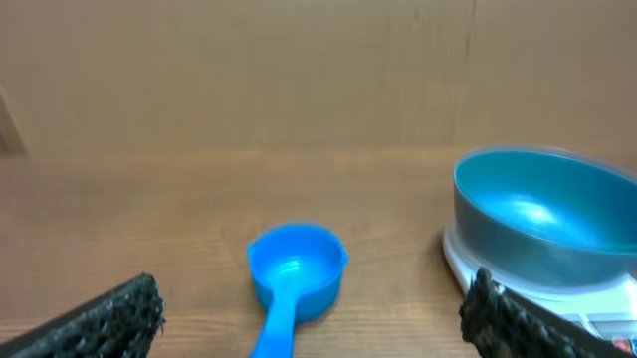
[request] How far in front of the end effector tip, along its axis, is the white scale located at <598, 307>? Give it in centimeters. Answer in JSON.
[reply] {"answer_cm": 12.7}
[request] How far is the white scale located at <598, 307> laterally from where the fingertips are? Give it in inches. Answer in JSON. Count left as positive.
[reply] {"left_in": -9.4}
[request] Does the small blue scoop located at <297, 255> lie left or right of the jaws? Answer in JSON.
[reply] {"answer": "left"}
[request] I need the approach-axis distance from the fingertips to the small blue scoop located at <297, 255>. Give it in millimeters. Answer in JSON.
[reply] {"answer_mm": 197}
